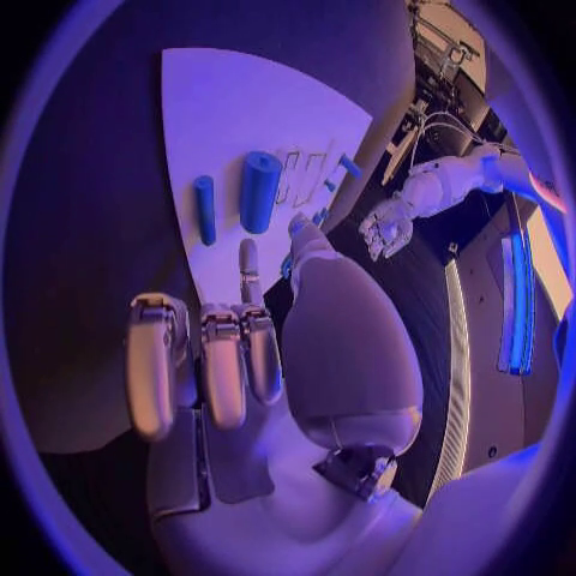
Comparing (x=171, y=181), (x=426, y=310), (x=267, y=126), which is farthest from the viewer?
(x=426, y=310)

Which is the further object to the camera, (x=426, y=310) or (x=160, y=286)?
(x=426, y=310)

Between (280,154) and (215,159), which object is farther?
(280,154)

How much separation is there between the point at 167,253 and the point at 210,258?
54 millimetres

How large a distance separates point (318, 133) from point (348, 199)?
444 millimetres

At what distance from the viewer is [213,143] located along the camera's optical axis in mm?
92

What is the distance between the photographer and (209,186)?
0.093 meters

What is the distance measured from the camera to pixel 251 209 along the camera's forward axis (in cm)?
13.8

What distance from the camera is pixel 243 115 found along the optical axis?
93mm

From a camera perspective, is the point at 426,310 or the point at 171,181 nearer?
the point at 171,181

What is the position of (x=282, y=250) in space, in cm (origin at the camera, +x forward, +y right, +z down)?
(33.4, -0.2, -6.4)

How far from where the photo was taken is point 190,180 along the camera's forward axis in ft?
0.317

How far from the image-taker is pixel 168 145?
2.70 inches

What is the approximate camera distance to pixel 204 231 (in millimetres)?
116

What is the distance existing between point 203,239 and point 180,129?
2.79 inches

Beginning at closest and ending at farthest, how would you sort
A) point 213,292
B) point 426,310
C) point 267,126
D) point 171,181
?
point 171,181 < point 267,126 < point 213,292 < point 426,310

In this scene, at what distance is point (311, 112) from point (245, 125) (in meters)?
0.088

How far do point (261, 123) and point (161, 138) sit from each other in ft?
0.265

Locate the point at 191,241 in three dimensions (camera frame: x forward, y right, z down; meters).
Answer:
(0.132, -0.085, -0.034)

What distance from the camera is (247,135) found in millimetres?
108

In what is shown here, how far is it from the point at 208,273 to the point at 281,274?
10.61 inches

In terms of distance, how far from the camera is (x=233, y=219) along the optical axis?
0.526ft

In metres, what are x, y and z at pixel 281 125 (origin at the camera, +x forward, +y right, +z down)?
(0.124, -0.002, -0.124)
